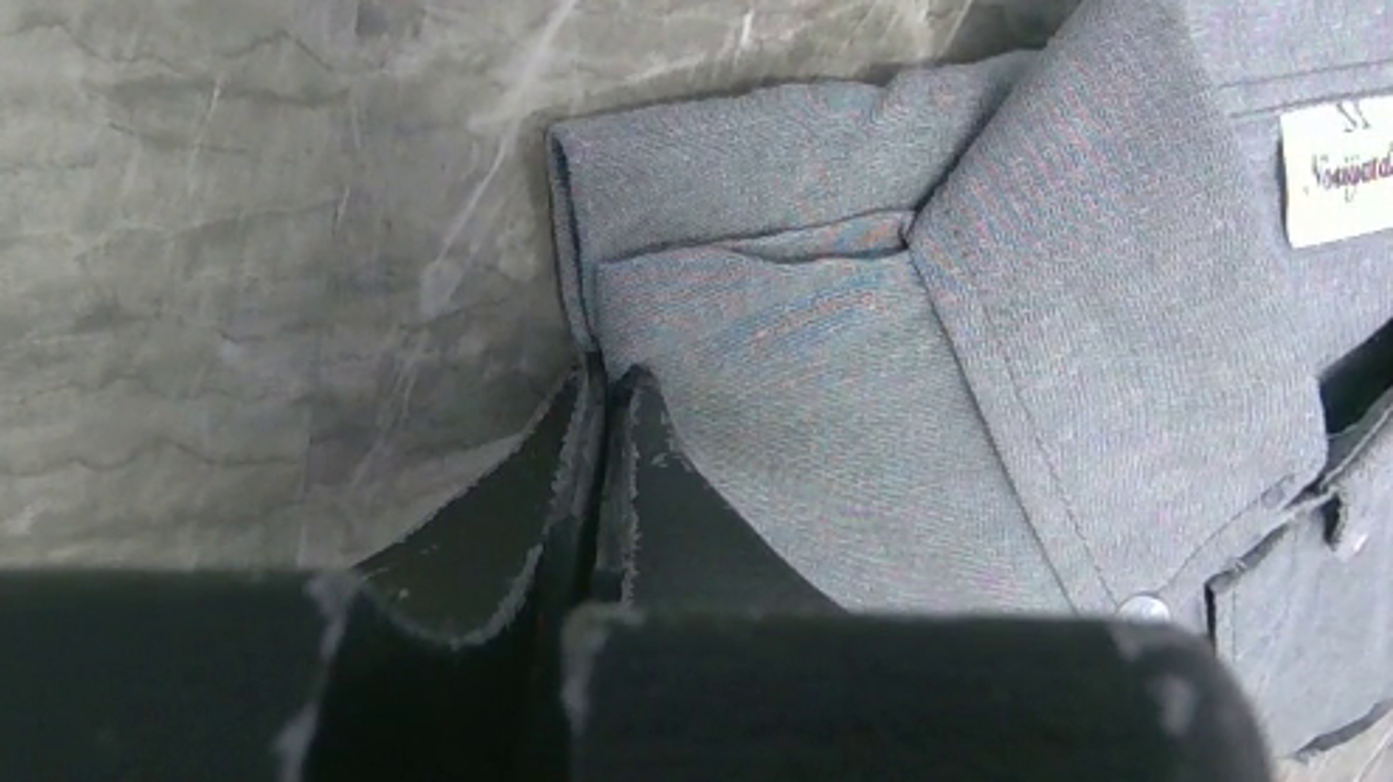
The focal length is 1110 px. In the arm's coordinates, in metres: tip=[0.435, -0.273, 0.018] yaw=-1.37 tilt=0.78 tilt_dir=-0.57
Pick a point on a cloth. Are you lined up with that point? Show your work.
Cloth: at (989, 336)
Spot straight below the gripper: (593, 376)
Offset right in the image ≈ 0.058 m
Offset up in the image ≈ -0.001 m
Image right, in the arm's axes = (cos(yaw), sin(yaw)) = (cos(-1.37), sin(-1.37)) = (0.199, -0.980)
Image up, in the arm's axes = (-sin(yaw), cos(yaw)) = (0.980, 0.199)
Move = offset right × image right + offset up × image up = 0.058 × (0.199, -0.980) + (-0.001) × (0.980, 0.199) = (0.011, -0.057) m
New position = tip + move = (0.435, -0.273) + (0.011, -0.057) = (0.446, -0.330) m
Length of the move = √(0.011² + (-0.057)²) = 0.058 m
Lined up (within 0.02 m)? 0.058 ≥ 0.02, so no
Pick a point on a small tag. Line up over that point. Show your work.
Small tag: at (1352, 153)
Spot straight below the gripper: (593, 376)
Offset right in the image ≈ 0.141 m
Offset up in the image ≈ 0.019 m
Image right, in the arm's axes = (cos(yaw), sin(yaw)) = (cos(-1.37), sin(-1.37)) = (0.199, -0.980)
Image up, in the arm's axes = (-sin(yaw), cos(yaw)) = (0.980, 0.199)
Move = offset right × image right + offset up × image up = 0.141 × (0.199, -0.980) + 0.019 × (0.980, 0.199) = (0.047, -0.134) m
New position = tip + move = (0.435, -0.273) + (0.047, -0.134) = (0.482, -0.407) m
Length of the move = √(0.047² + (-0.134)²) = 0.142 m
Lined up before the move (within 0.02 m)? 0.142 ≥ 0.02, so no
